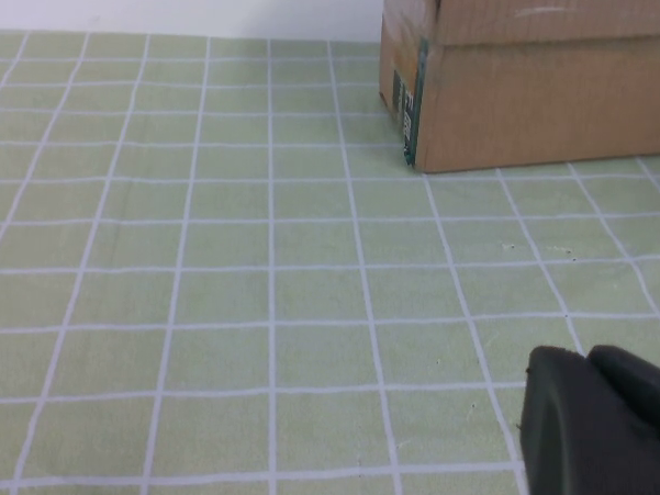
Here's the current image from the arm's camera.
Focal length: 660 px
Check if the surface at [621, 126] is closer to camera than the surface at [119, 419].
A. Yes B. No
B.

Check if the box at [528, 81] is closer to camera than the surface at [556, 362].
A. No B. Yes
A.

Check if the surface at [47, 367] is closer to camera than the surface at [405, 49].
A. No B. Yes
B.

Work out how far the surface at [558, 111] is from the camera's viewpoint.
A. 58.2 cm B. 28.1 cm C. 40.4 cm D. 19.6 cm
C.

